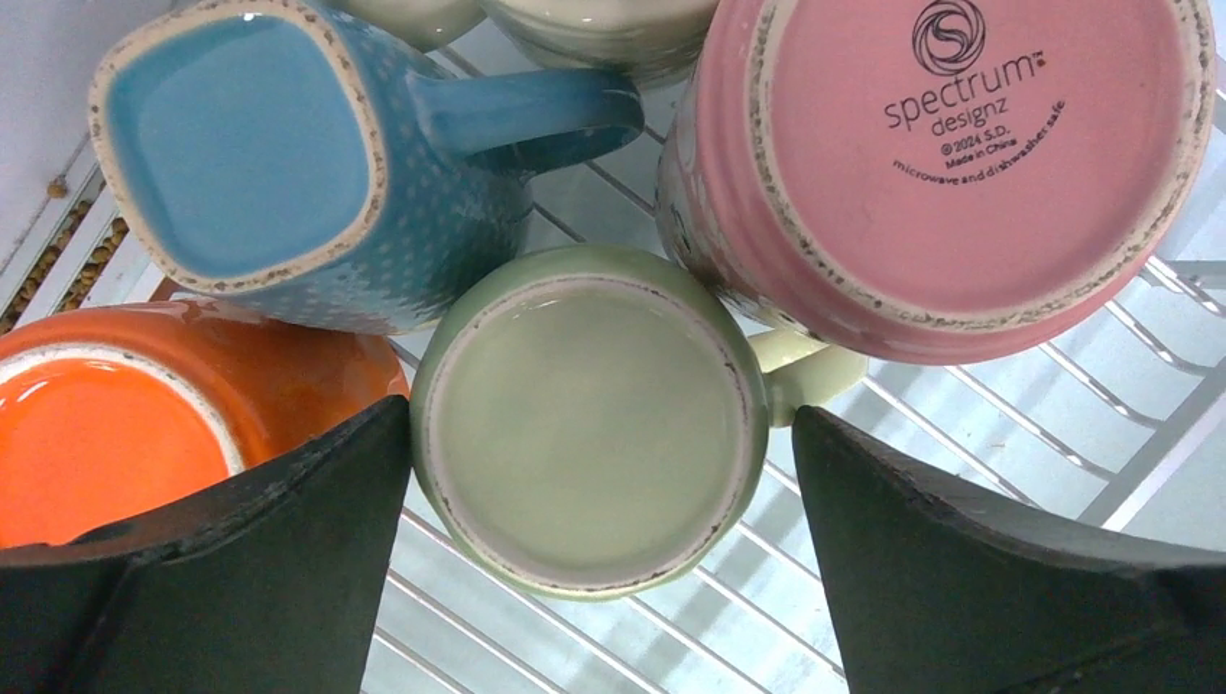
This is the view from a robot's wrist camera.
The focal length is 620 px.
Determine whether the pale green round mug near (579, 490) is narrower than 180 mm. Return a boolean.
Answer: true
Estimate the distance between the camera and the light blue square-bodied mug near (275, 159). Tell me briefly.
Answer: Depth: 110 mm.
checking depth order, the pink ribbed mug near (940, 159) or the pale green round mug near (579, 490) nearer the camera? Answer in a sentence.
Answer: I'd say the pink ribbed mug.
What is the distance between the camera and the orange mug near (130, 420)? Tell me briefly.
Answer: Roughly 135 mm.
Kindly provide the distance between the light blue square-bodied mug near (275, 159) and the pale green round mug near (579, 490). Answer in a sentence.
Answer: It comes to 85 mm.
